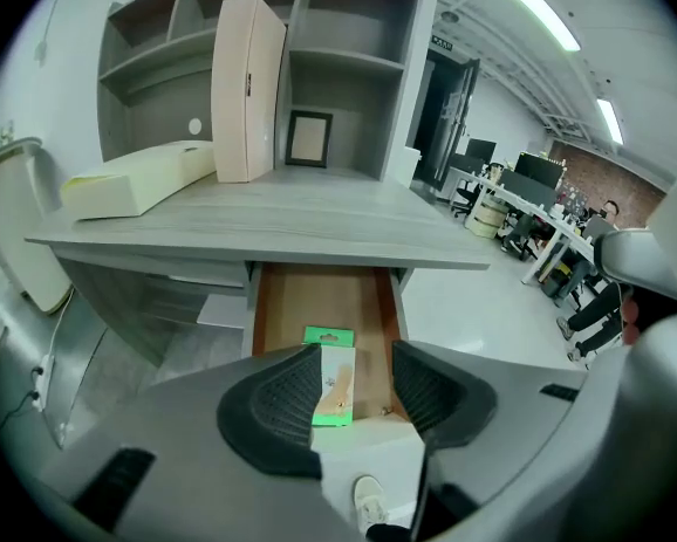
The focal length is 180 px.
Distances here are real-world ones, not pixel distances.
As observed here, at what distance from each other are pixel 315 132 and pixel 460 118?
311.7 centimetres

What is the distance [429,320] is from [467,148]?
316.2 centimetres

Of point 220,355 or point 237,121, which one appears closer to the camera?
point 237,121

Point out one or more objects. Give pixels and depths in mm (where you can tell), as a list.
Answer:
- tall cream box (248, 86)
- packet (335, 382): 206 mm

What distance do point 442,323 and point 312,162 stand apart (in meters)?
1.090

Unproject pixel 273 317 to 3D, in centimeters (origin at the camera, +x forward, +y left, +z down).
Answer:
(25.4, 9.6, 7.0)

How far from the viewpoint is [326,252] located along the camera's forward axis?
15.3 centimetres

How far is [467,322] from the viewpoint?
38.77 inches

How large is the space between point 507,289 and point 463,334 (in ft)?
3.124

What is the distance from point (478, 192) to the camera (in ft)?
7.356

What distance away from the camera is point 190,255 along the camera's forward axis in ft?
0.455

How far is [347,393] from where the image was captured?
0.663 ft

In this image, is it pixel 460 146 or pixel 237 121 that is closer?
pixel 237 121

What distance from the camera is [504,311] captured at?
1.071 meters

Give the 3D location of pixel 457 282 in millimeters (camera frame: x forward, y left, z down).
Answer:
(1270, -965, 108)

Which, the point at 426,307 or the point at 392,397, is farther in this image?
the point at 426,307

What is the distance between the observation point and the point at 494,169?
173.8 centimetres

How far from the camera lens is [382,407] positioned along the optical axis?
8.44 inches
